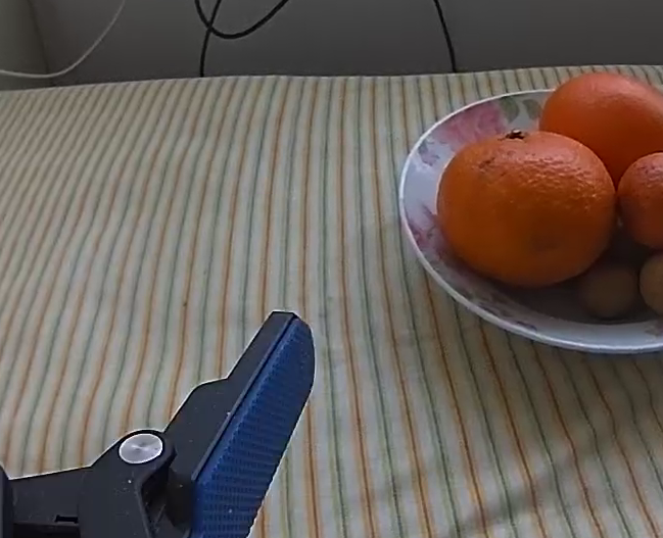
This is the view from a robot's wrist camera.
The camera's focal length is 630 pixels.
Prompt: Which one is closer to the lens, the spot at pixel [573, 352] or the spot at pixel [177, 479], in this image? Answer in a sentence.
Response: Of the spot at pixel [573, 352] and the spot at pixel [177, 479], nearest the camera position is the spot at pixel [177, 479].

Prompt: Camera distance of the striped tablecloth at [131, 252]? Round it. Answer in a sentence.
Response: Along the camera's viewing axis, the striped tablecloth at [131, 252] is 31 cm out.

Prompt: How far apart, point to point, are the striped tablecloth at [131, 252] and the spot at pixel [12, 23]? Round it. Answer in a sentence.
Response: distance from the striped tablecloth at [131, 252] to the spot at pixel [12, 23] is roughly 35 cm

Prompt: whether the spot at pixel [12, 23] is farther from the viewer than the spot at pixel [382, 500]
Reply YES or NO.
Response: YES.

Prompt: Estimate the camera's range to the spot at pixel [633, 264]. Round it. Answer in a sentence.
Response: The spot at pixel [633, 264] has a depth from the camera of 23 cm.

